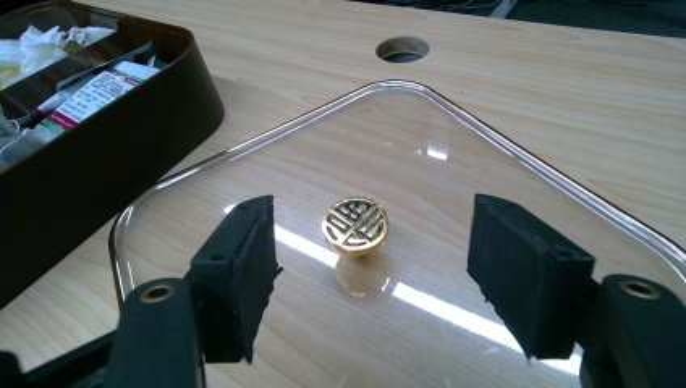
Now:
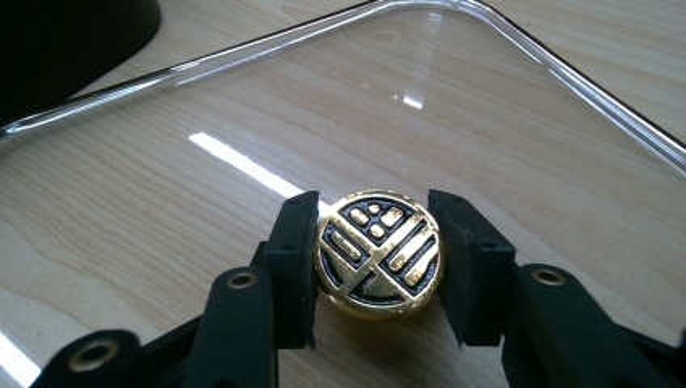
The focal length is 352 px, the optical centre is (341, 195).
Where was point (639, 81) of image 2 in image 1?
[528, 124]
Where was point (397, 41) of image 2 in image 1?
[375, 112]
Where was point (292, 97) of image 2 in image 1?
[313, 154]
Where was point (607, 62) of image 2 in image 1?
[509, 113]
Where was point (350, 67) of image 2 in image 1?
[347, 132]
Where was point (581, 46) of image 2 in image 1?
[493, 104]
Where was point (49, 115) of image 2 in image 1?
[173, 177]
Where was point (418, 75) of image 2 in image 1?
[389, 133]
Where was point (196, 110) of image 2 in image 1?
[257, 167]
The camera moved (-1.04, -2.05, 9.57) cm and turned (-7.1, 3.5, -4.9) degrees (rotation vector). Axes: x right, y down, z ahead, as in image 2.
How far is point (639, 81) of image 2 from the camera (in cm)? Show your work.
In image 1: (528, 124)
Lens distortion: small
With the camera's turn undone = (528, 124) rotated by (7.1, -3.5, 4.9) degrees = (514, 96)
Shift in x = 514 - 639 = -125 px
Pixels from centre = 514 - 341 = 173 px
Depth = (focal length * move right - pixels from centre * move ahead) / shift = (352 * (-1.04) - 173 * 9.57) / (-125) = (-366.08 - 1655.61) / (-125) = -2021.69 / (-125) = 16.2 cm
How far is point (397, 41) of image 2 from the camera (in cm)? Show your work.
In image 1: (375, 112)
Lens distortion: small
With the camera's turn undone = (375, 112) rotated by (7.1, -3.5, 4.9) degrees = (363, 67)
Shift in x = 363 - 397 = -34 px
Pixels from centre = 363 - 341 = 22 px
Depth = (focal length * move right - pixels from centre * move ahead) / shift = (352 * (-1.04) - 22 * 9.57) / (-34) = (-366.08 - 210.54) / (-34) = -576.62 / (-34) = 17.0 cm
